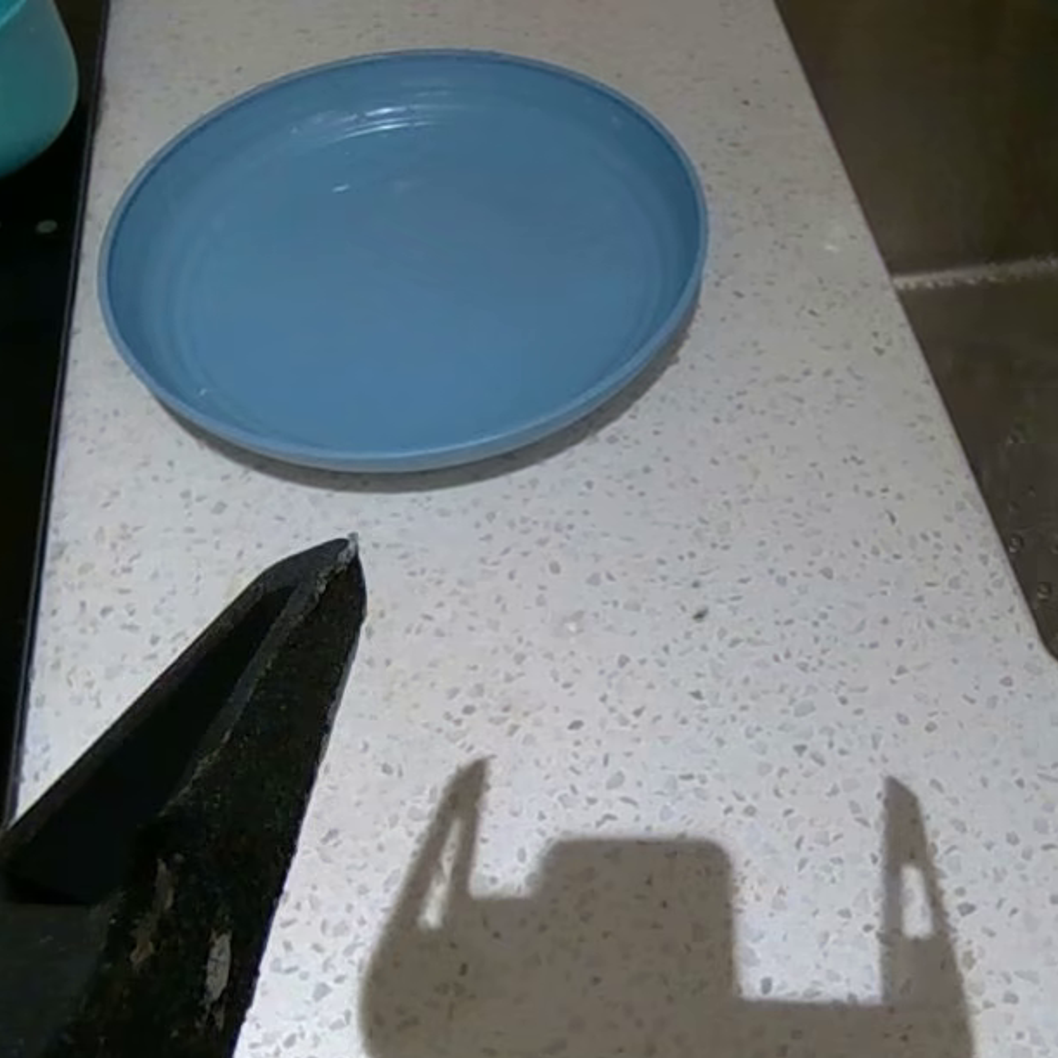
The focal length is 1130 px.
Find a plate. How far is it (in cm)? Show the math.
Pixel: (404, 262)
Opposite edges: (103, 274), (703, 249)
Apparent size = √((703 − 103)² + (274 − 249)²) = 601 px
Actual size ≈ 19.6 cm
Depth = focal length × actual size ÷ apparent size = 1130 × 19.6 ÷ 601 = 36.9 cm
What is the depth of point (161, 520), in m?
0.345
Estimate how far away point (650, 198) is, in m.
0.406
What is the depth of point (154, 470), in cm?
35.5
